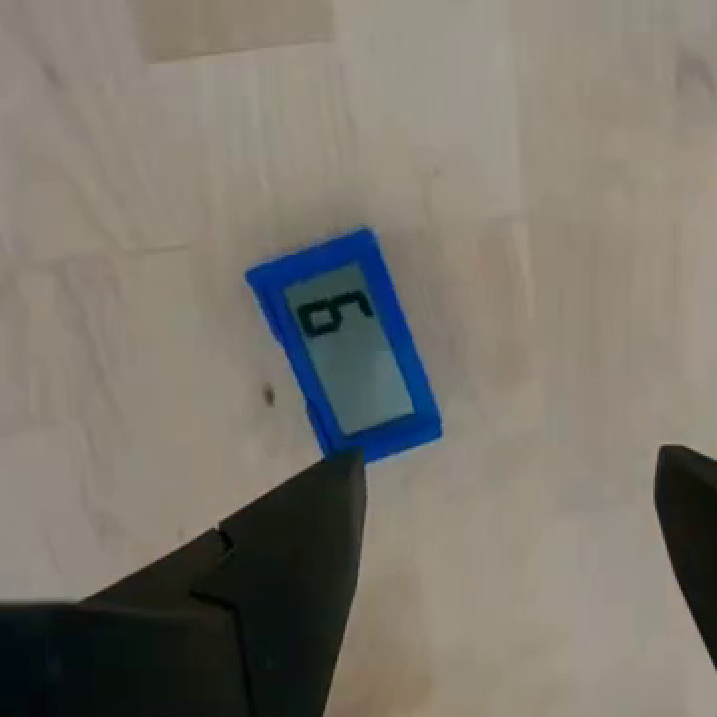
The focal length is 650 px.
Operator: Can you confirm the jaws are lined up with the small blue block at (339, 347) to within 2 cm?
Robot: no
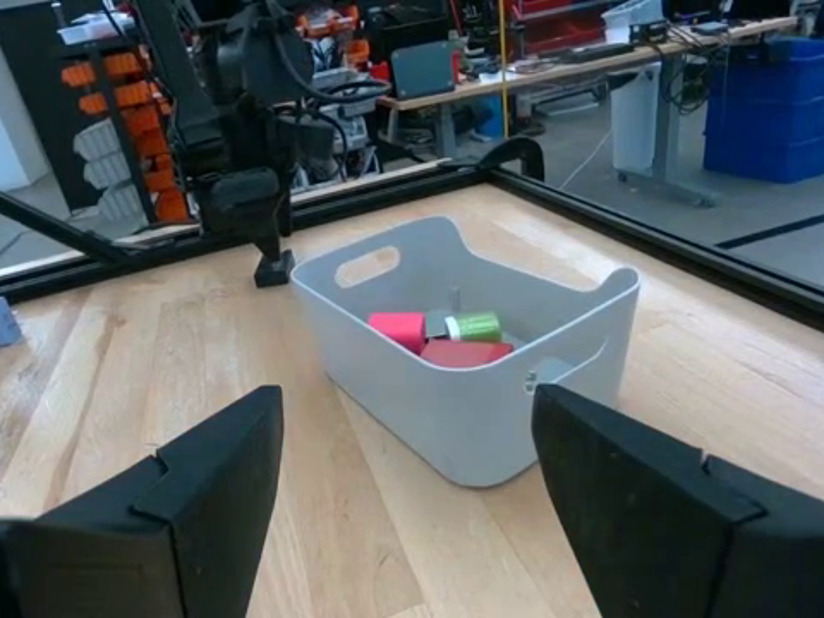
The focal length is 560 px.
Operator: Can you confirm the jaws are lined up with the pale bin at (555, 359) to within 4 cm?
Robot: no
